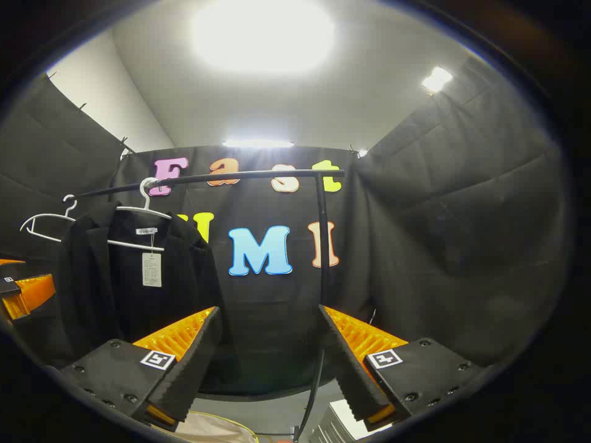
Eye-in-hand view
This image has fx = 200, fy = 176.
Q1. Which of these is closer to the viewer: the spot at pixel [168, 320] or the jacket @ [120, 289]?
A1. It looks like the jacket @ [120, 289] is nearer.

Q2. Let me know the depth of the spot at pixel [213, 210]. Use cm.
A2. 109.6 cm, roughly.

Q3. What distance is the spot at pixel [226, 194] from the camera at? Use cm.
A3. 114.7 cm or so.

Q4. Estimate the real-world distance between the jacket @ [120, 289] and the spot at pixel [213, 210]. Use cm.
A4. 83.9 cm or so.

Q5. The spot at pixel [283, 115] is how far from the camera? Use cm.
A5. Around 243.2 cm.

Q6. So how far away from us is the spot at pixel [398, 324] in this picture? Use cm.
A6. Its depth is about 74.2 cm.

